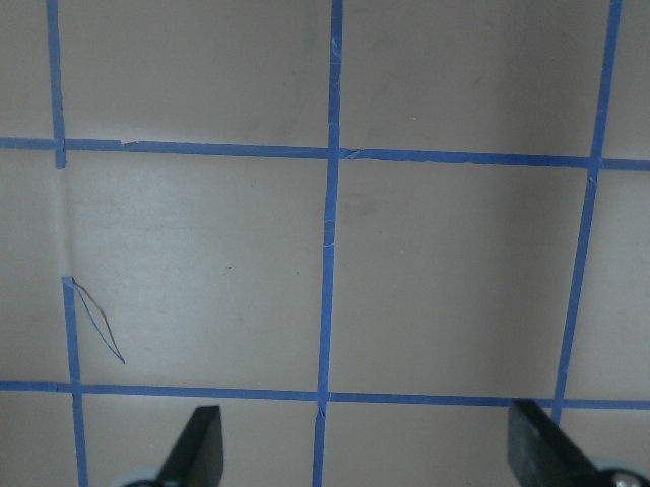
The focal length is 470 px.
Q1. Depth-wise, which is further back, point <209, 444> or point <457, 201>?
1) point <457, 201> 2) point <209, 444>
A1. 1) point <457, 201>

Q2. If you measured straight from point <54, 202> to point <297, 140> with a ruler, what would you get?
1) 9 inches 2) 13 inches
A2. 1) 9 inches

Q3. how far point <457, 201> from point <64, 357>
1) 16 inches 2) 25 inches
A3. 1) 16 inches

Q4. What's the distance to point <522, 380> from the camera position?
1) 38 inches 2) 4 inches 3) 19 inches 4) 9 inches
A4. 3) 19 inches

